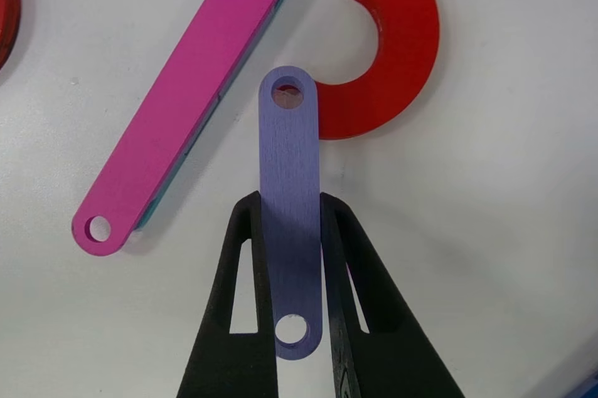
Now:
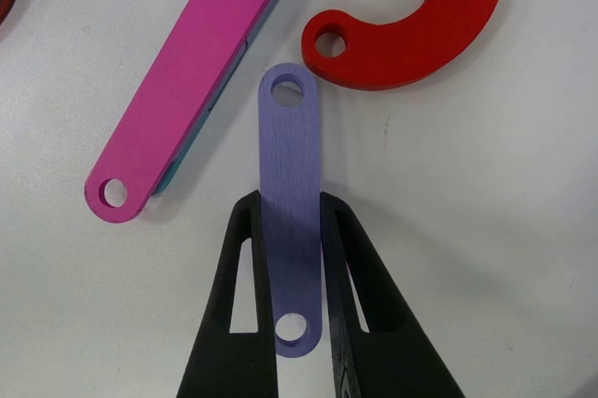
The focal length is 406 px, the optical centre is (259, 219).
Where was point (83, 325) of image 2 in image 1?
[68, 350]
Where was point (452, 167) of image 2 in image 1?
[402, 205]
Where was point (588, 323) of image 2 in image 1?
[525, 343]
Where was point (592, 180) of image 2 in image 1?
[523, 216]
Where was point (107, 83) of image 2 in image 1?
[94, 128]
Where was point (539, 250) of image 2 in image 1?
[481, 278]
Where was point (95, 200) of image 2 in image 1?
[81, 235]
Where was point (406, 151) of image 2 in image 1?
[362, 191]
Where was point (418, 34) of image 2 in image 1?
[369, 91]
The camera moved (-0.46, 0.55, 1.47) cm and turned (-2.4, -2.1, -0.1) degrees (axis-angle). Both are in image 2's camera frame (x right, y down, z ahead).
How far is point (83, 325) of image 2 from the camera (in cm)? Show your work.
Same point in image 1: (68, 350)
Lens distortion: small
Corrected for the turn = (68, 350) rotated by (2.4, 2.1, 0.1) degrees = (88, 329)
Parallax in x = 88 − 83 = 5 px, too small to triangulate
Estimated depth ≈ 15.0 cm
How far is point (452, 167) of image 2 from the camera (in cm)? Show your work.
Same point in image 1: (402, 205)
Lens distortion: small
Corrected for the turn = (402, 205) rotated by (2.4, 2.1, 0.1) degrees = (419, 188)
Parallax in x = 419 − 452 = -33 px
Pixels from centre = 419 − 259 = 160 px
Depth = (focal length × move right − pixels from centre × move ahead) / parallax = (406 × (-0.46) − 160 × 1.47) / (-33) = (-186.76 − 235.2) / (-33) = -421.96 / (-33) = 12.8 cm
